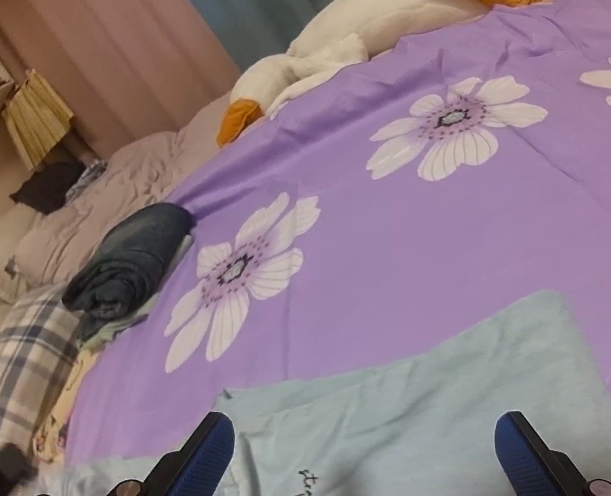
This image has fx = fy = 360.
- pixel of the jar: Not in this picture.
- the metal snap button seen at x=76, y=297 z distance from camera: No metal snap button visible.
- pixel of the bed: x=542, y=209
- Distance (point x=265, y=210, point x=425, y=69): 33cm.
